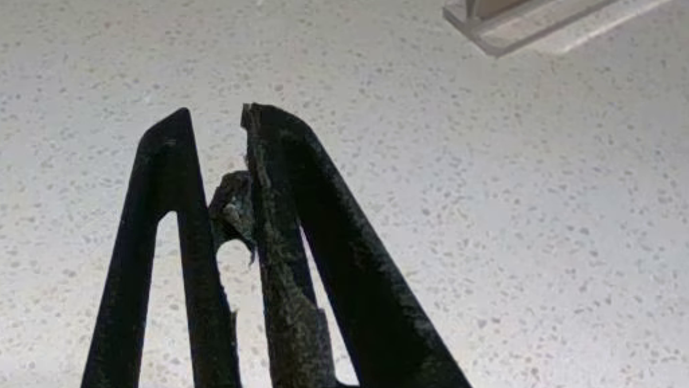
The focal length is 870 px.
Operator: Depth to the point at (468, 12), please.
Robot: 0.480 m
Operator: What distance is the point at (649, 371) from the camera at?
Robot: 0.368 m
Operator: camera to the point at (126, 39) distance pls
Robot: 0.456 m
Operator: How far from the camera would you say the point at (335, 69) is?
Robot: 0.453 m
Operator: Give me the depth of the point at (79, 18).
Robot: 0.464 m
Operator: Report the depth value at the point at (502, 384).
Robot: 0.356 m
